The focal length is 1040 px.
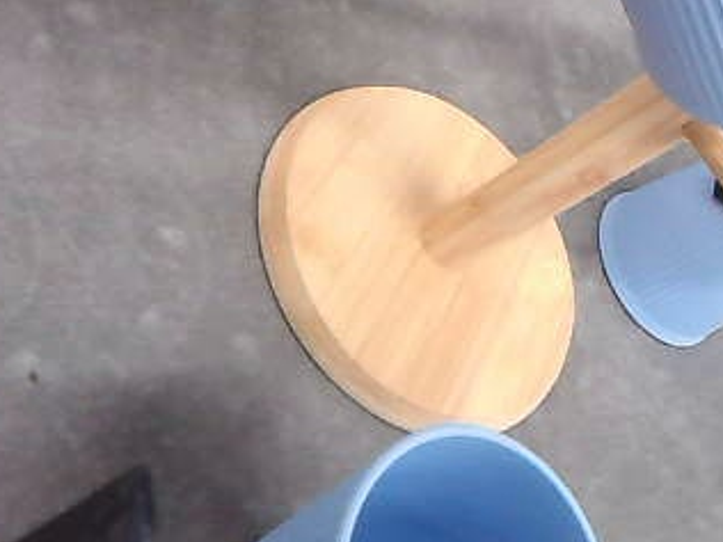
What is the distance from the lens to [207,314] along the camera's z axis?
363 millimetres

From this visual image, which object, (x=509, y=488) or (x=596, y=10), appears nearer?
(x=509, y=488)

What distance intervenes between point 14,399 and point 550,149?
0.622 ft

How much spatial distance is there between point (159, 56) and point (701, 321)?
0.277m

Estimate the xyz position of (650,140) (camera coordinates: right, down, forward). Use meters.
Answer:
(0.095, -0.043, 0.332)

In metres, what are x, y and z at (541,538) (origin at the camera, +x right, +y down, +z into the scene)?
(0.048, 0.072, 0.278)

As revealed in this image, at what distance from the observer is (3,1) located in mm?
368

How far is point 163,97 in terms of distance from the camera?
1.275 feet

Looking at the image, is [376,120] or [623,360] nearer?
[376,120]

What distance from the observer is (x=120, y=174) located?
14.40 inches

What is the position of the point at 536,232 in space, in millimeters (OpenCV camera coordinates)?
(78, -17, 456)

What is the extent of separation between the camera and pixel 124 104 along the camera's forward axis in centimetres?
37.8

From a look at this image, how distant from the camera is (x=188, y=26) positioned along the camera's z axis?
0.409 meters

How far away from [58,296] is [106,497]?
0.230 metres

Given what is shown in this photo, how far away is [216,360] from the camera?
35.8 centimetres

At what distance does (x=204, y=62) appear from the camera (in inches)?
16.01

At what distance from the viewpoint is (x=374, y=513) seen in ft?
1.003

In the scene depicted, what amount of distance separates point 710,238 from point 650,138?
5.81 inches

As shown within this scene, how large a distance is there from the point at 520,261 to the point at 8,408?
0.216m

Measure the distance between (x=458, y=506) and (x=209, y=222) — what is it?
145mm

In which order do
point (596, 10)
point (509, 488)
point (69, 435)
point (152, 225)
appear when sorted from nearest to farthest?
point (509, 488)
point (69, 435)
point (152, 225)
point (596, 10)

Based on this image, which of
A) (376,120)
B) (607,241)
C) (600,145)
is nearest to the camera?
(600,145)

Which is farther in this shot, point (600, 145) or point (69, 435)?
point (600, 145)
